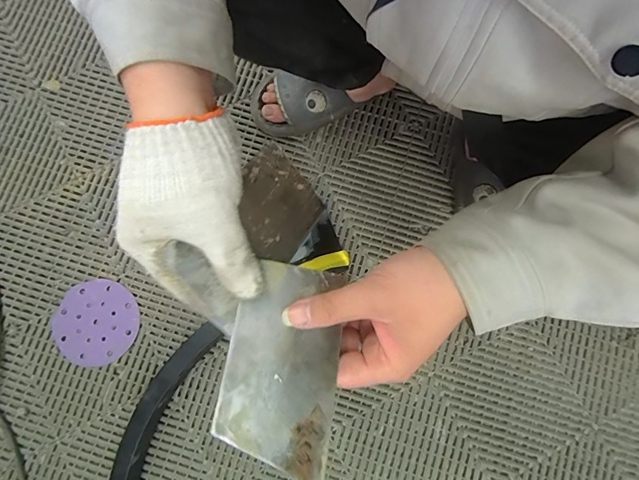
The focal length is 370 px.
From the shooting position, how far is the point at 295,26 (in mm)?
399

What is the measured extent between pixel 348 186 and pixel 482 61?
0.470m

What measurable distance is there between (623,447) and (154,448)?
0.736m

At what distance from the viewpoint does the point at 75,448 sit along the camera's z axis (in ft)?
1.924

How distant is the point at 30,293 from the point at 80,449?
0.885ft

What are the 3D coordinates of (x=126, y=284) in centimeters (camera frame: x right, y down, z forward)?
(-33.4, 7.6, 63.8)

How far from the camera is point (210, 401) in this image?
23.86 inches

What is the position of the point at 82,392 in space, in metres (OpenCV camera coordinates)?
(-0.389, 0.250, 0.604)

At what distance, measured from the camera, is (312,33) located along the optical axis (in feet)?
1.358

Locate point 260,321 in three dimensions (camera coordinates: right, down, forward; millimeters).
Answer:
(-41, 56, 253)

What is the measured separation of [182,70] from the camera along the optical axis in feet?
0.713

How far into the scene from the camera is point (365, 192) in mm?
672

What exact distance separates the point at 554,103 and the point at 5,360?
0.810m

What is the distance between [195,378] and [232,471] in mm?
157

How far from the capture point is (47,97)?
68.7 cm

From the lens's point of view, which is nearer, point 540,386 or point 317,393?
point 317,393

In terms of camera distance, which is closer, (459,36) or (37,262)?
(459,36)

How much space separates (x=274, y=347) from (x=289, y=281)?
47 millimetres

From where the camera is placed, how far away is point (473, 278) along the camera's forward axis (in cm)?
23.4

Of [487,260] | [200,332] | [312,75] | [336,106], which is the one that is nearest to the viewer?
[487,260]

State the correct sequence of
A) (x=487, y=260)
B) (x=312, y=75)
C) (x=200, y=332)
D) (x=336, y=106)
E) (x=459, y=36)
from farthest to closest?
(x=336, y=106) → (x=200, y=332) → (x=312, y=75) → (x=487, y=260) → (x=459, y=36)

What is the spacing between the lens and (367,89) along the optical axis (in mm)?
634

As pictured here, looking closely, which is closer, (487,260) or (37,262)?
(487,260)
